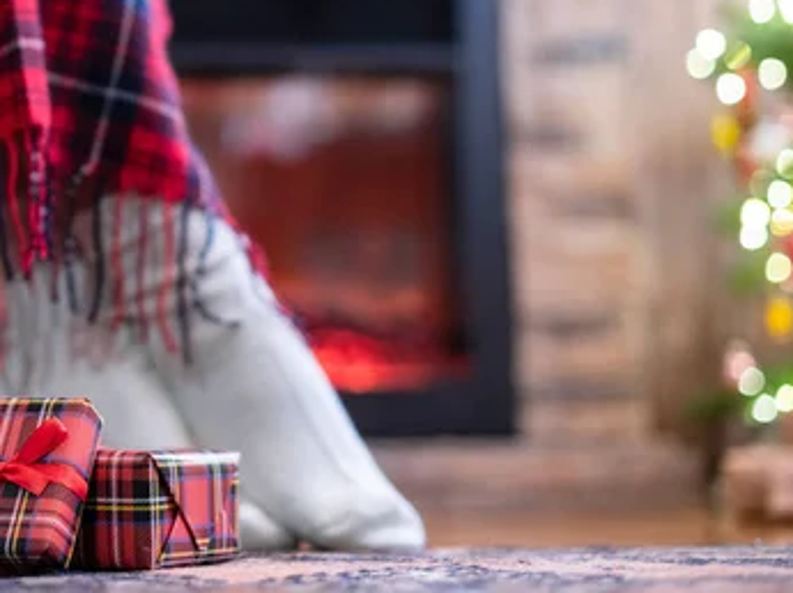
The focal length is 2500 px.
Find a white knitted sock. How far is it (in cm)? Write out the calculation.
Position in the image: (221, 378)
Edge pixels: (83, 230), (410, 548)
Size in the image = √((410 - 83)² + (548 - 230)²) = 456 px
Actual size ≈ 32.5 cm
Distance = focal length × actual size / size in the image = 2500 × 32.5 / 456 = 178.2 cm
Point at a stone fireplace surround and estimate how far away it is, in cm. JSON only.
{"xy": [539, 26], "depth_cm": 350.3}
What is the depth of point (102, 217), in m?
1.802
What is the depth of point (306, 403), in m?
1.766
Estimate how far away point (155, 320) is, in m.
1.802
